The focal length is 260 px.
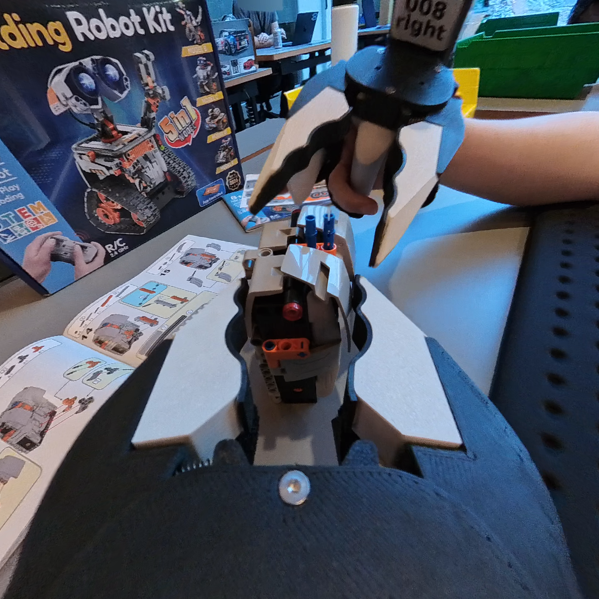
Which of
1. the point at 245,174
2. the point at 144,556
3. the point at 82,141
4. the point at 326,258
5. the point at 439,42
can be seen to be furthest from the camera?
the point at 245,174

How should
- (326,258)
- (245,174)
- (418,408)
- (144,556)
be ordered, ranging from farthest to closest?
(245,174), (326,258), (418,408), (144,556)

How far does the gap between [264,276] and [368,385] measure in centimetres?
6.4

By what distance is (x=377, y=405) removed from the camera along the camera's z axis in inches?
2.70

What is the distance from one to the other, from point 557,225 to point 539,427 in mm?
238

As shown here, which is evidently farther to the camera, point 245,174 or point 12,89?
point 245,174

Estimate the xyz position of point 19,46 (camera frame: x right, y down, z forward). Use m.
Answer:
(-0.228, -0.206, 0.221)

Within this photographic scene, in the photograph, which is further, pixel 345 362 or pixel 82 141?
pixel 82 141

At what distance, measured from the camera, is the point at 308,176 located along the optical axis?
19.4 cm

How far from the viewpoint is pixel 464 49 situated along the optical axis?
0.62 m

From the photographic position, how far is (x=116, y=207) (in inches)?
12.65

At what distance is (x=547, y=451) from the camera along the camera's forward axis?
0.14m

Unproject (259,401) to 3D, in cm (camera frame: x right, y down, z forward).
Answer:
(-2.9, 7.5, 19.5)

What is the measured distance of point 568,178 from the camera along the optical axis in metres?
0.27

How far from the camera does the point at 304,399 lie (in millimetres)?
173

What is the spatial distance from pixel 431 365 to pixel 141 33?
15.99 inches

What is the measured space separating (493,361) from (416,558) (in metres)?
0.20

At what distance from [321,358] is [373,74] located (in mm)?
186

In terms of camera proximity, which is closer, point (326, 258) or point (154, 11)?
point (326, 258)

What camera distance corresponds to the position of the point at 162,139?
1.085ft

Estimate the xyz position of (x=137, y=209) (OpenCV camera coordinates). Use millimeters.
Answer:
(-207, -115, 341)

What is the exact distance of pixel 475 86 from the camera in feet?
1.58

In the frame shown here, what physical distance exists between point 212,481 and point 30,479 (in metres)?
0.20
